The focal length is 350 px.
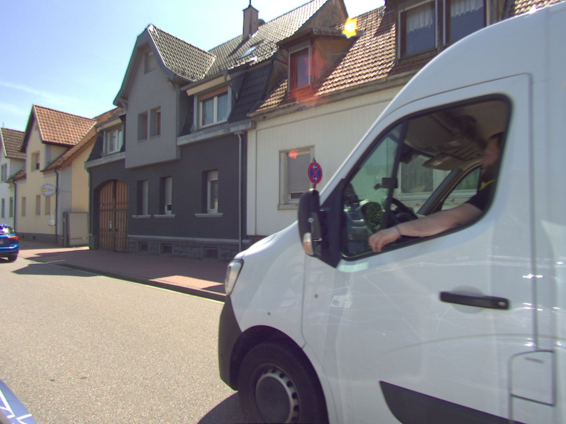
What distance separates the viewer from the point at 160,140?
46.0 feet

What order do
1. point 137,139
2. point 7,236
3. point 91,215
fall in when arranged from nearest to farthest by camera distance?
1. point 7,236
2. point 137,139
3. point 91,215

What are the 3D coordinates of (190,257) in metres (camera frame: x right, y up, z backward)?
(-3.49, -1.64, -13.11)

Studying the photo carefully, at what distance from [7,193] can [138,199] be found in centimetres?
2111

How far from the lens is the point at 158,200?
14.4 meters

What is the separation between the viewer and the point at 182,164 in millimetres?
13511

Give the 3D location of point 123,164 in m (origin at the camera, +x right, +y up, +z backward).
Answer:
(-7.52, 2.18, -16.37)

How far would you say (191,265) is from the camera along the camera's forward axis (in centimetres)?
1141

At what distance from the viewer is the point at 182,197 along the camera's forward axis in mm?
13419

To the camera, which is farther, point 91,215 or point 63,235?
point 63,235

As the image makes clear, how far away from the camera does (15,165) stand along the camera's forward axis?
93.5ft

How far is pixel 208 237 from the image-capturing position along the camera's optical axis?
1231 cm

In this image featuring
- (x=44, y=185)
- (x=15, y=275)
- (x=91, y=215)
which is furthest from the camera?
(x=44, y=185)

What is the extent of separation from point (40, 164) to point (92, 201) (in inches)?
191

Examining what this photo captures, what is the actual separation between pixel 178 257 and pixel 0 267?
19.4 feet

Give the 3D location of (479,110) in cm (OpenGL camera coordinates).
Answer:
(104, 52, -189)

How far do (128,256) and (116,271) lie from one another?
5028 millimetres

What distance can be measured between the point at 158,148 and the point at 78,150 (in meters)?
10.8

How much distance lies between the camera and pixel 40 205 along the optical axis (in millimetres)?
23715

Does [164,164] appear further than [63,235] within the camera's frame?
No

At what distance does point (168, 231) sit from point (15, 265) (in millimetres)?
5664

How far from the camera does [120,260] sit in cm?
1304

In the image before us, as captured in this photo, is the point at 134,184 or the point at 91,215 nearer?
the point at 134,184
